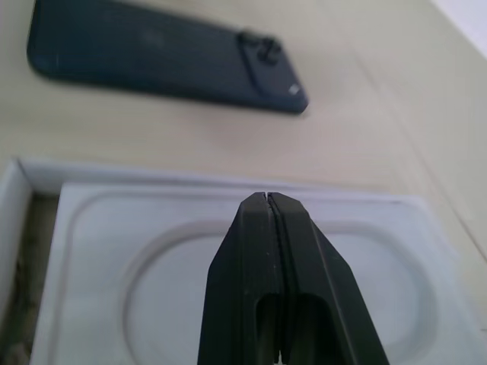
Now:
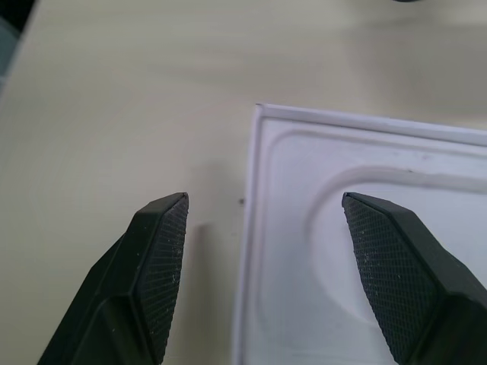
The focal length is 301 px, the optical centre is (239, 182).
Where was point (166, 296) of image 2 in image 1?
on the gripper
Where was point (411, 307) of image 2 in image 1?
on the gripper
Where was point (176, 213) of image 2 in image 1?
on the gripper
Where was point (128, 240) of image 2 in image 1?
on the gripper
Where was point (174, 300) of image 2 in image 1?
on the gripper
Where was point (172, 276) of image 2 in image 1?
on the gripper
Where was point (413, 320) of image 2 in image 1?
on the gripper
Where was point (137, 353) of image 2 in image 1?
on the gripper
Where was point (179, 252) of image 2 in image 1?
on the gripper
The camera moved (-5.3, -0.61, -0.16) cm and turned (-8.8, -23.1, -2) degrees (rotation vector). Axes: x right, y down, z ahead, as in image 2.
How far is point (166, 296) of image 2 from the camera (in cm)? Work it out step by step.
In image 1: it moves with the camera, so can't triangulate
Estimated depth ~ 7.3 cm
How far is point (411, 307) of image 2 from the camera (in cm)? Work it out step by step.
In image 1: it moves with the camera, so can't triangulate
Estimated depth ~ 6.4 cm
